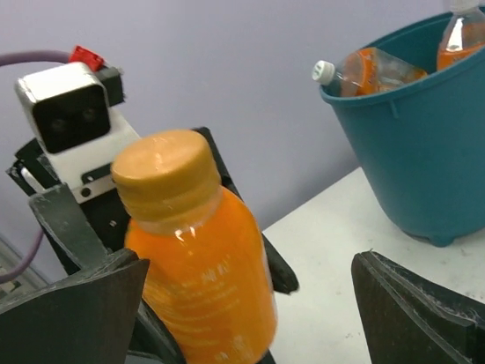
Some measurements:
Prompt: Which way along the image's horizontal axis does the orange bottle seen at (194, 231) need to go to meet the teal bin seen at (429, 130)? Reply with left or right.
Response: Right

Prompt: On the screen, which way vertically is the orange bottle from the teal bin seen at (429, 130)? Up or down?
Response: Down

